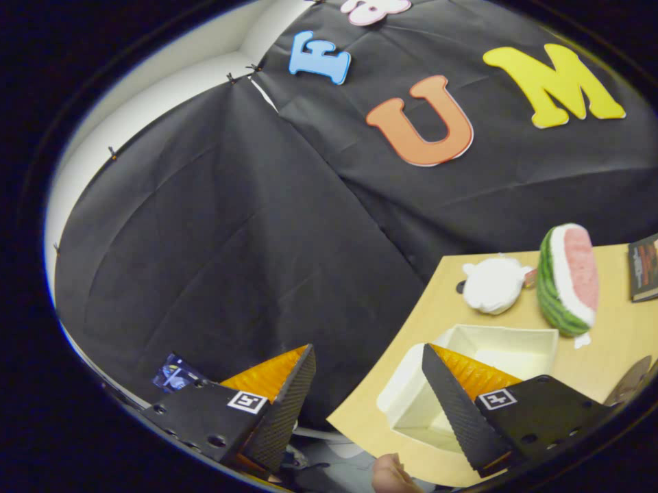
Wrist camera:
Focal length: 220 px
[request] What depth would a depth sensor at the camera report for the spot at column 544, row 282?
[reply] 27.7 centimeters
[request] distance from camera to the spot at column 476, row 177?
[reply] 54.3 centimeters
[request] Check whether the distance from the camera to the spot at column 369, row 300 is below 200 centimeters. Reply YES or NO.
[reply] YES
[request] What depth does the camera see the spot at column 202, row 292 at?
[reply] 81.1 centimeters
[request] 10 centimeters: is the spot at column 558, row 294 farther than that from the camera? Reply YES or NO.
[reply] YES
[request] Is the spot at column 491, row 110 or the spot at column 556, row 244 the nearer one?
[reply] the spot at column 556, row 244
[request] How far is the spot at column 544, row 282 to the spot at column 491, row 110?
[reply] 52.6 centimeters
[request] how far is it the spot at column 476, row 177 to the spot at column 558, row 294
[reply] 48.0 centimeters
